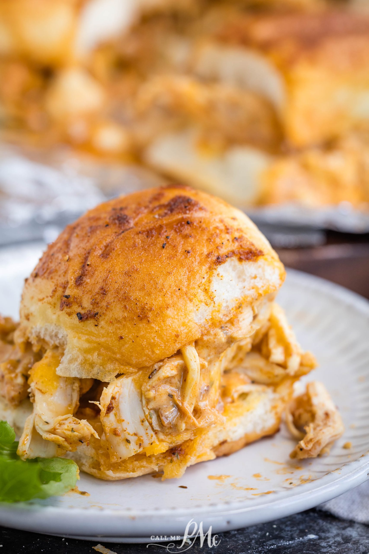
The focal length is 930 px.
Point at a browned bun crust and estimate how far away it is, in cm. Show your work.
Pixel: (145, 278)
Opposite edges: (17, 334), (260, 234)
Size in pixels = √((260 - 17)² + (334 - 234)²) = 263 px
Physical size ≈ 6.3 cm
Depth = focal length × physical size / size in pixels = 930 × 6.3 / 263 = 22.3 cm
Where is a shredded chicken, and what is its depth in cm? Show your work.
Pixel: (53, 410)
Opposite edges: (51, 350), (55, 454)
Size in pixels = √((55 - 51)² + (454 - 350)²) = 104 px
Physical size ≈ 2.4 cm
Depth = focal length × physical size / size in pixels = 930 × 2.4 / 104 = 21.5 cm
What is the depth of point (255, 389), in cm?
24.0
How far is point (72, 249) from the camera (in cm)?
23.1
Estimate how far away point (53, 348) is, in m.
0.225
